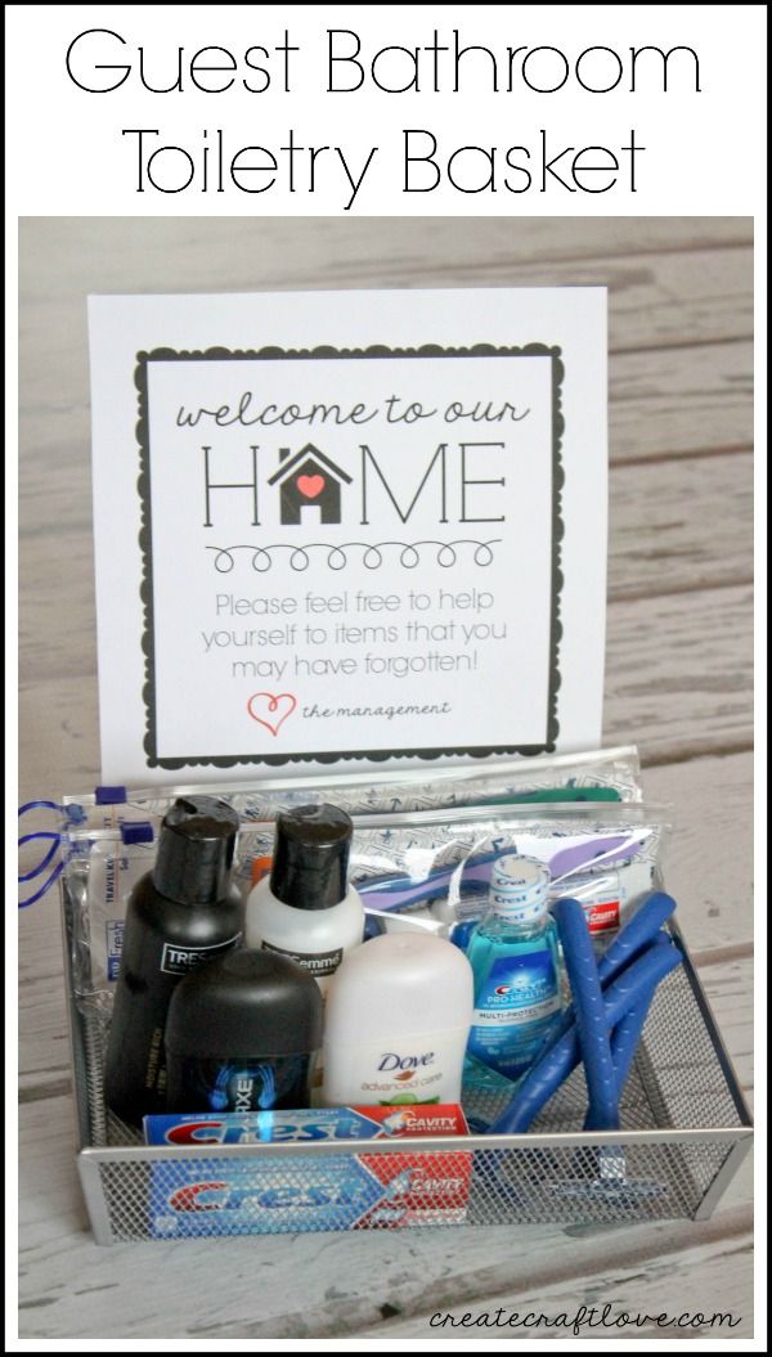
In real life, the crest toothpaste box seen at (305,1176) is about 11.2 cm long.
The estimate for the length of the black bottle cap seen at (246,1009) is 5.3 cm.
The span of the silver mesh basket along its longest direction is 23.6 cm.
